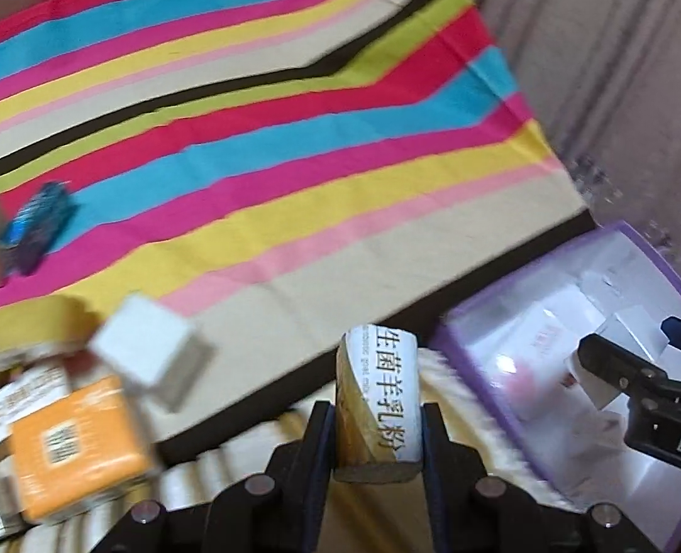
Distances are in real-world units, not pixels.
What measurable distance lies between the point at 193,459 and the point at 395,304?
0.495 feet

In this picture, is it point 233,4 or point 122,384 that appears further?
point 233,4

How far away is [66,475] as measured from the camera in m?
0.12

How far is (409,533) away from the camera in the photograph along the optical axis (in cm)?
11.6

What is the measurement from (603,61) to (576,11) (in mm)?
190

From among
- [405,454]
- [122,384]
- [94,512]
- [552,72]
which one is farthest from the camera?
[552,72]

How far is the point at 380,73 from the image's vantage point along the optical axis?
46.9 centimetres

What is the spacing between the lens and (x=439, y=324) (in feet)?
0.79

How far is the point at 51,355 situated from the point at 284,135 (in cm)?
27.8

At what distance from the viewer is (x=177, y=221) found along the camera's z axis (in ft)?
0.87

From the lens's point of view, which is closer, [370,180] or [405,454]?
[405,454]

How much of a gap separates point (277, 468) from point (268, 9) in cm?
64.4

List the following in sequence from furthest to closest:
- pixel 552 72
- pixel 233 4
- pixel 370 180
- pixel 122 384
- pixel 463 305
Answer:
1. pixel 552 72
2. pixel 233 4
3. pixel 370 180
4. pixel 463 305
5. pixel 122 384

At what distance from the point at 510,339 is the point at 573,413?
0.288 feet

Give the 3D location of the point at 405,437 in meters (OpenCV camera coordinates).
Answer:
(0.017, 0.043, 0.098)

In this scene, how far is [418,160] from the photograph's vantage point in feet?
1.18

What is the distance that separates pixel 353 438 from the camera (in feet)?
0.33

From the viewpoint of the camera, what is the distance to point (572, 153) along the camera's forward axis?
0.92 m

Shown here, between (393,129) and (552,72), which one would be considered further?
(552,72)

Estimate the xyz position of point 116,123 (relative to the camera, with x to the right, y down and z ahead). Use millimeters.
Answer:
(-248, -173, 353)

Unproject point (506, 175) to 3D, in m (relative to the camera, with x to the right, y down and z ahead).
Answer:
(0.173, -0.111, 0.377)

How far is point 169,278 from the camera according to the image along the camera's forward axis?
23.2cm

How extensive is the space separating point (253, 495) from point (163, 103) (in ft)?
1.46
